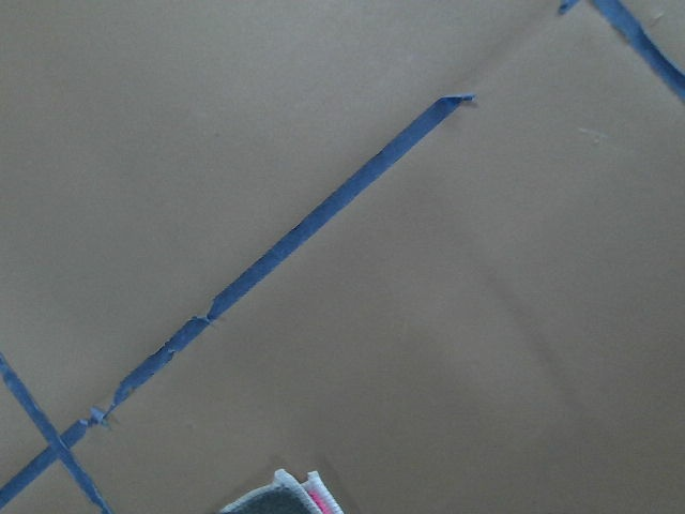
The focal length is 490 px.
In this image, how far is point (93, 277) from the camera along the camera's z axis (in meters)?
0.30

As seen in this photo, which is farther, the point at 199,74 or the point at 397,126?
the point at 199,74

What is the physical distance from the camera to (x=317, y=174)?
0.903 ft

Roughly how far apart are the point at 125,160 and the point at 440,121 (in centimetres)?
18.6

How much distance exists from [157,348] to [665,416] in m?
0.28

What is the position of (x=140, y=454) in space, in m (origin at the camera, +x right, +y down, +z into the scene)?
(-0.122, 0.120, 0.298)

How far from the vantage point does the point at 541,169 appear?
9.97 inches

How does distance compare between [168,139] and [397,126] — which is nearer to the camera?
[397,126]

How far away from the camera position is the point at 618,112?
0.808 feet

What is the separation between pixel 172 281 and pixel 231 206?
57mm

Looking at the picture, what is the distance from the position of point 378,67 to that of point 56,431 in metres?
0.29

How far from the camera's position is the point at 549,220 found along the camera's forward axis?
0.25m

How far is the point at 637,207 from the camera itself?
0.24 meters

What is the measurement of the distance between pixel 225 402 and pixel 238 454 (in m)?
0.03

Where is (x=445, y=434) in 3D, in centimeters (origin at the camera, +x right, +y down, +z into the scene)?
(5.4, 9.6, 26.5)

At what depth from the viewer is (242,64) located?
28.2cm

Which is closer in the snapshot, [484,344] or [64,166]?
[484,344]

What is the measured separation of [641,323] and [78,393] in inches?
12.67

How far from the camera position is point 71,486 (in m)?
0.31

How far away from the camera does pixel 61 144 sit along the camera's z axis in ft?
1.00

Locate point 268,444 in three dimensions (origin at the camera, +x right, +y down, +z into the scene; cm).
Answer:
(-4.3, 10.8, 28.3)
